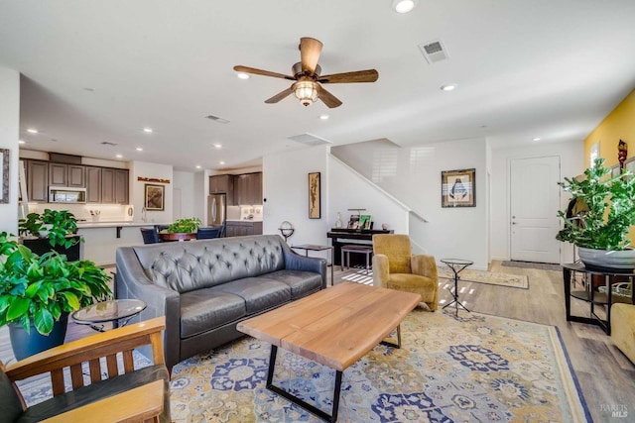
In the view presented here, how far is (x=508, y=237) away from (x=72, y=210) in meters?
10.8

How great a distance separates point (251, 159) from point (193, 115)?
3840mm

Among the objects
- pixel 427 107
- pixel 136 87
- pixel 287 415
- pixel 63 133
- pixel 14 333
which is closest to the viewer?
pixel 287 415

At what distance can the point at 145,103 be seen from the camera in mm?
3832

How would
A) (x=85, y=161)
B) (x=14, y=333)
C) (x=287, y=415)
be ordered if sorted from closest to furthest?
(x=287, y=415)
(x=14, y=333)
(x=85, y=161)

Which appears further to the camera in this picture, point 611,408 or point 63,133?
point 63,133

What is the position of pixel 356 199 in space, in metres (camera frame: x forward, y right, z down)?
(6.27, 0.87, -0.26)

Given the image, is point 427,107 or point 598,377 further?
point 427,107

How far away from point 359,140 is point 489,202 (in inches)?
131

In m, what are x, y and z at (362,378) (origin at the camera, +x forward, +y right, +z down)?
(2.01, 0.32, 1.19)

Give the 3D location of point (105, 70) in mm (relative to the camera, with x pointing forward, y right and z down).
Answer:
(2928, -2189, -1456)

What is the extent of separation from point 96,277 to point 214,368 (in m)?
1.07

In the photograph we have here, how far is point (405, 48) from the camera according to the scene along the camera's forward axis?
8.34ft

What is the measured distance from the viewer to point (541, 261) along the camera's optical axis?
20.6 feet

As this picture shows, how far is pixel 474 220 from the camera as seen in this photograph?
18.8 feet

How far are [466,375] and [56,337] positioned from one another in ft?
10.1

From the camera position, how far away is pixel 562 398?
1801 mm

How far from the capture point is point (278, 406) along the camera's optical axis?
175cm

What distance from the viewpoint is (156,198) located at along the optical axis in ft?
27.7

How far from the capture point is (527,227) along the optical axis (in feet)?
21.0

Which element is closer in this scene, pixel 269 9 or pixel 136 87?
pixel 269 9

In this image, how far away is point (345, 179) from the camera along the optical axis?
6410mm

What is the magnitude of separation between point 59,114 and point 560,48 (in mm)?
6245
